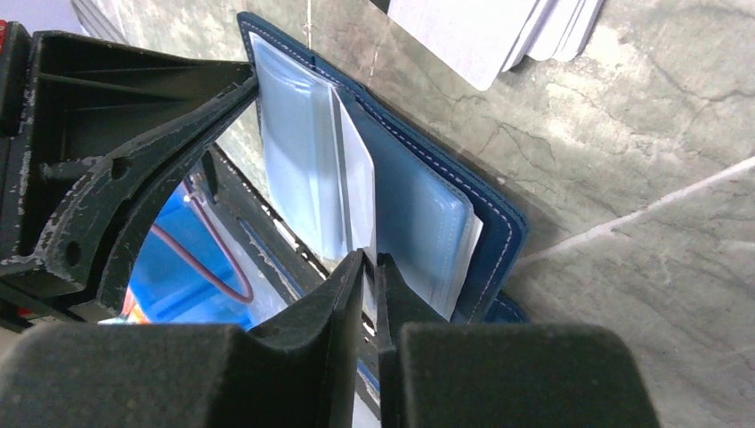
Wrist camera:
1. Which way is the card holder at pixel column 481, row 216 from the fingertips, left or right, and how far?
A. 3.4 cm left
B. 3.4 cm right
B
